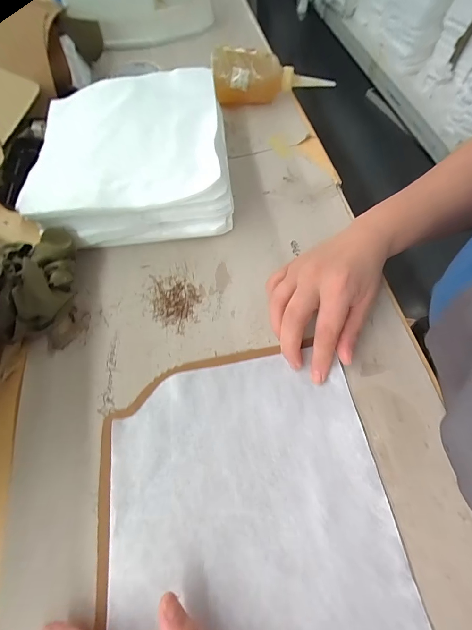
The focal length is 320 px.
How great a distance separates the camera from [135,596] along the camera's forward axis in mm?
225

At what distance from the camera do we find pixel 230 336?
317 millimetres

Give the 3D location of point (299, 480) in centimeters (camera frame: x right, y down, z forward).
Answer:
(5.0, 13.0, 25.3)

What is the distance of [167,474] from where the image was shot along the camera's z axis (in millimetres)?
261

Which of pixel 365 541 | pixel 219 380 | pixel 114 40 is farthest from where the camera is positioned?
pixel 114 40

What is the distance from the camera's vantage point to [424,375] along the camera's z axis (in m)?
0.28

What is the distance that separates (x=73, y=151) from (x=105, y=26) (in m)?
0.38

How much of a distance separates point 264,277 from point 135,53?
504 millimetres

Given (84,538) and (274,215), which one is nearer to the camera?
(84,538)

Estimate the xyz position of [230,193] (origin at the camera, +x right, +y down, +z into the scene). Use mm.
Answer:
(-6, -128, 340)

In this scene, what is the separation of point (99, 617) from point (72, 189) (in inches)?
14.58

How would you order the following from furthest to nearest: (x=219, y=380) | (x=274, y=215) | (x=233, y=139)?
(x=233, y=139), (x=274, y=215), (x=219, y=380)

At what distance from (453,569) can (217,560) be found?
166 mm

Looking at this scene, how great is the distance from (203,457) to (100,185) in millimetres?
289

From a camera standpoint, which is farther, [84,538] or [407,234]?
[407,234]

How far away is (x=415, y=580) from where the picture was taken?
221mm

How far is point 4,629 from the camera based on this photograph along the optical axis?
0.22m

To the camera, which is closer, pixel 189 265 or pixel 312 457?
pixel 312 457

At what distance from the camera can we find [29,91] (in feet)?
1.38

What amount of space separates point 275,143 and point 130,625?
1.692 feet

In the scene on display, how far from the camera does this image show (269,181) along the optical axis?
0.41 metres

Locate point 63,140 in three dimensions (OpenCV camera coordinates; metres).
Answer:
(-0.201, -0.204, 0.376)

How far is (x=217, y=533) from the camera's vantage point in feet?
0.79
